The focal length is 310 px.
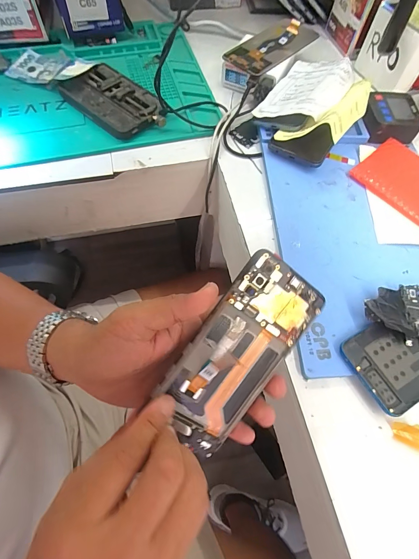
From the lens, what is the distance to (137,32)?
1.796ft

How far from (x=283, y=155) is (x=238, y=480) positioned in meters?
0.898

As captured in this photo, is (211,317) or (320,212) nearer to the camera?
(211,317)

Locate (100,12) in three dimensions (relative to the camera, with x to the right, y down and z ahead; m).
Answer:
(-0.171, -0.420, 0.491)

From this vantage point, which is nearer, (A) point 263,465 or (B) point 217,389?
(B) point 217,389

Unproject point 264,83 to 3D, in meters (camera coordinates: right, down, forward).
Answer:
(0.079, -0.284, 0.452)

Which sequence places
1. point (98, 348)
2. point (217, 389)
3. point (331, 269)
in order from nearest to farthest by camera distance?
point (98, 348), point (217, 389), point (331, 269)

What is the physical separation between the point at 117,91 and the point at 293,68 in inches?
10.33

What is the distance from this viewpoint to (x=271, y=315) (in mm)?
236

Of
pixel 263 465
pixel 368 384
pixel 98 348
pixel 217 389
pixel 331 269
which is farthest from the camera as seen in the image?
pixel 263 465

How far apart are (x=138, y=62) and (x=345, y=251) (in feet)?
1.470

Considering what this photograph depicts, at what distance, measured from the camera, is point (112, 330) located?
0.211 meters

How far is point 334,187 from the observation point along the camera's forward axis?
40.0 cm

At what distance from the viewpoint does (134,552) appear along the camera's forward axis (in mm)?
160

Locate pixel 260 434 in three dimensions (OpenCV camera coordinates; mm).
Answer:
(153, 463, 929)

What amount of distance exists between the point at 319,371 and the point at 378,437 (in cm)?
7.4

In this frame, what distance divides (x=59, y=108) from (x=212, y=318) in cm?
41.1

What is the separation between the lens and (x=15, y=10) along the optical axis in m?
0.464

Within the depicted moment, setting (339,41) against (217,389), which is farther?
(339,41)

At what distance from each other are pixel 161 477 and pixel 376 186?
0.396 metres

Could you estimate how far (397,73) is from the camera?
1.533 feet

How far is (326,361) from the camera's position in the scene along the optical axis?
29.9cm

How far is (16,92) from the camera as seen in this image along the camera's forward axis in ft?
1.511
